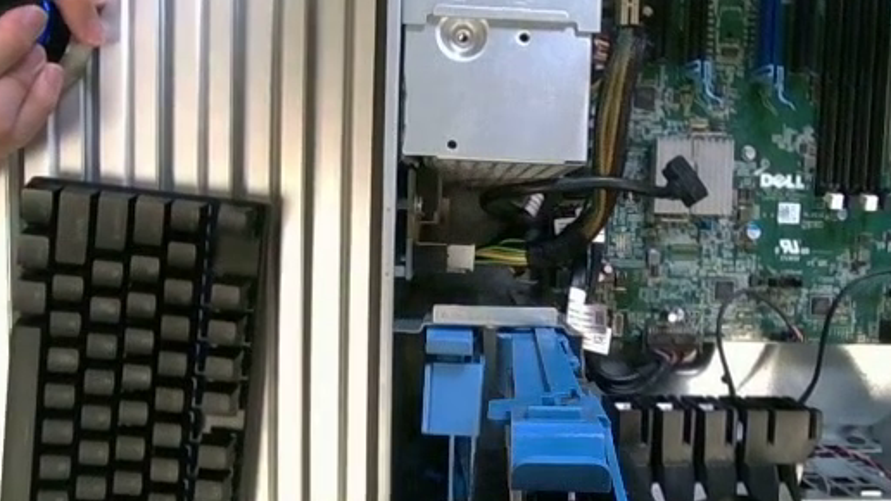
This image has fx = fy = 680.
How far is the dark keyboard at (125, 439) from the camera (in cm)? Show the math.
Real size ≈ 12.2 cm
Endpoints: (5, 431), (241, 448)
Apparent size = sqrt((241 - 5)^2 + (448 - 431)^2) = 237 px
Distance = focal length * real size / apparent size = 680 * 12.2 / 237 = 35.0 cm
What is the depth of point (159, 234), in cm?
35.4
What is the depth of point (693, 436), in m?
0.32
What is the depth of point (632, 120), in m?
0.38
